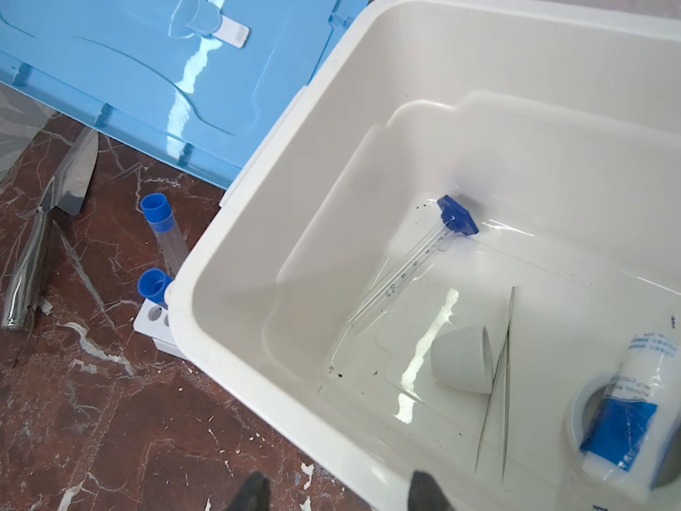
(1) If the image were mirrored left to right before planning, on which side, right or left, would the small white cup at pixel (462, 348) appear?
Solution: left
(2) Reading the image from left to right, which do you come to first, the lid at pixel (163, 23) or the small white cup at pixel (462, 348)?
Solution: the lid
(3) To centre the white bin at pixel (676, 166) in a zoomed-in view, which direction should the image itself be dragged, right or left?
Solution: left
